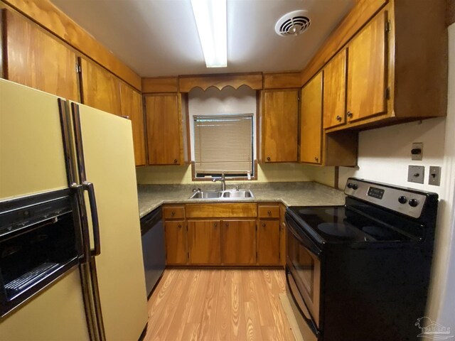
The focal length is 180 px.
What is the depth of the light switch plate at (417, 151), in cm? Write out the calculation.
Edges: (417, 142), (416, 160)
Physical size ≈ 11.2 cm
Size in the image = √((417 - 416)² + (160 - 142)²) = 18 px
Depth = focal length × physical size / size in the image = 180 × 11.2 / 18 = 112.0 cm
